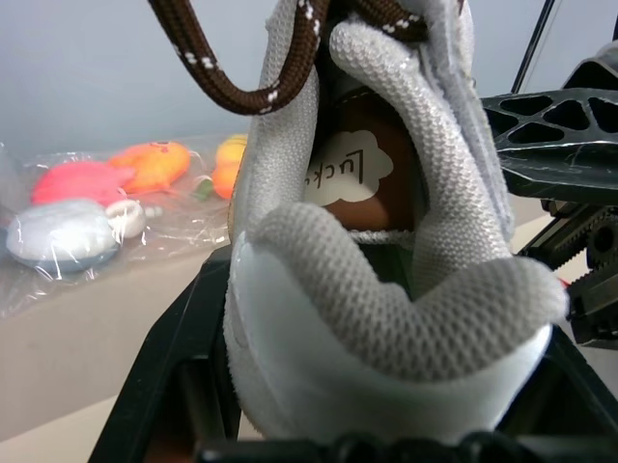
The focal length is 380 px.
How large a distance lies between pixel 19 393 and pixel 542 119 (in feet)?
1.010

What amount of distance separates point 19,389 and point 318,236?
278 millimetres

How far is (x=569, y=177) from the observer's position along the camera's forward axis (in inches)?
3.28

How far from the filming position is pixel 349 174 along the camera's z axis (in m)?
0.077

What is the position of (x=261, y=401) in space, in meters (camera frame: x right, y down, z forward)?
(-0.008, 0.027, 0.061)

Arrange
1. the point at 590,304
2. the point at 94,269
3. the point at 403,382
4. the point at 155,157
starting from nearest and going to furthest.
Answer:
the point at 403,382
the point at 590,304
the point at 94,269
the point at 155,157

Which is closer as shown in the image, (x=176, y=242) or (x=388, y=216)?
(x=388, y=216)

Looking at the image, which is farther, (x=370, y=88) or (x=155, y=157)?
(x=155, y=157)

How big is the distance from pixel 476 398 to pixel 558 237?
0.101m

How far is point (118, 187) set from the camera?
38.3 centimetres

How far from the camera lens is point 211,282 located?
7.5 centimetres

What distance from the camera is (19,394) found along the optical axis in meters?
0.234

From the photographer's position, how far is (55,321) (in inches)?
11.12

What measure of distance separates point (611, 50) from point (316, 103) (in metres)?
0.117

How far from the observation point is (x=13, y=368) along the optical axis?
0.247 meters

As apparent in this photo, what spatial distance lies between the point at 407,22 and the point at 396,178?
26 mm

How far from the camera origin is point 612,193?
83mm

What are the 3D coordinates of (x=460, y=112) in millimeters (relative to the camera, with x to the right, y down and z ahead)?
(24, -19, 60)

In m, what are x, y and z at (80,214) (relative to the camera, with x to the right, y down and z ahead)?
(-0.194, -0.015, 0.318)

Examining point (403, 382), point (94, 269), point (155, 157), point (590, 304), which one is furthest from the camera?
point (155, 157)

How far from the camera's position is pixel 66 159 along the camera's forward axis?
1.391 ft

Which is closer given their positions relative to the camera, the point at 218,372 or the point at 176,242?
the point at 218,372

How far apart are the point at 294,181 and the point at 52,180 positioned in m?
0.386
